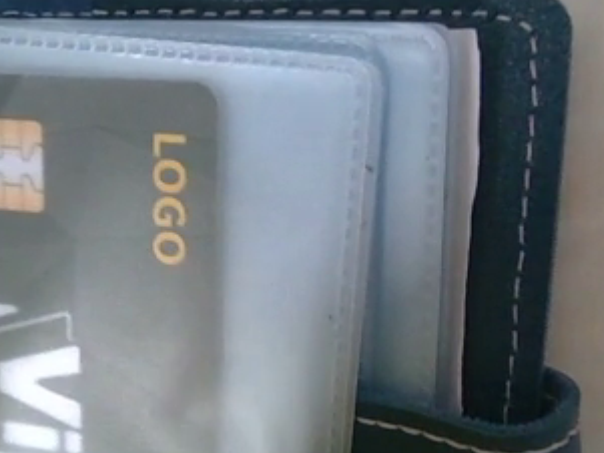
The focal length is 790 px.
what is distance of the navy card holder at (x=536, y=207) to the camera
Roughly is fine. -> About 3 inches from the camera.
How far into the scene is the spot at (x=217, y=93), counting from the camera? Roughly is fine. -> About 3 inches.
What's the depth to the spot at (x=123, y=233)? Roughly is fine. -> Close to 4 inches.
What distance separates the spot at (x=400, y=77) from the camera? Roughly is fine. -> I'd say 3 inches.
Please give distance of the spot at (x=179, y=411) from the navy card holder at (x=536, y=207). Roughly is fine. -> About 2 inches.
